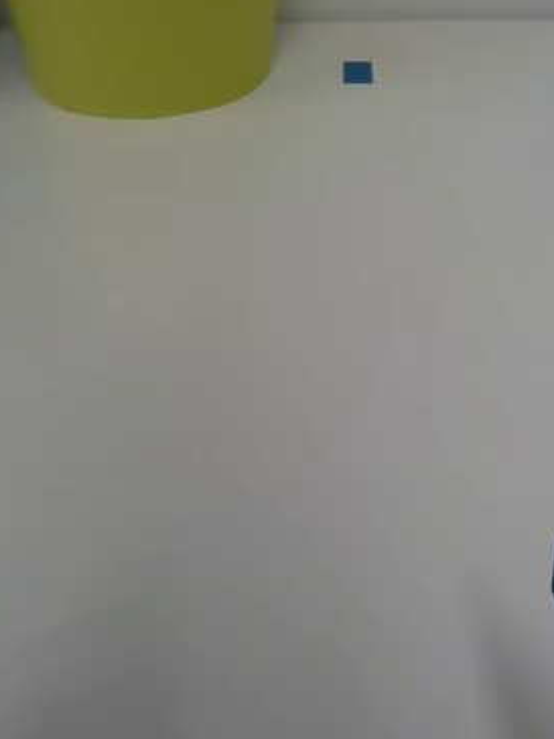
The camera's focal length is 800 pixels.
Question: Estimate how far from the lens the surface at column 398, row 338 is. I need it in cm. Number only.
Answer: 30.5

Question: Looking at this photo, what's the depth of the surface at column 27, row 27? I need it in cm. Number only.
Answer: 44.7

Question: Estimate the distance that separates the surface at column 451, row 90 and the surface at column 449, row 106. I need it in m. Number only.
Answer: 0.026

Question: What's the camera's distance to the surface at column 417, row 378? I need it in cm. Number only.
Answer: 28.7

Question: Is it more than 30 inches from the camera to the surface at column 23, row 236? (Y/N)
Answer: N

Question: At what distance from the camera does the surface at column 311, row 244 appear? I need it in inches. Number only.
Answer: 14.0

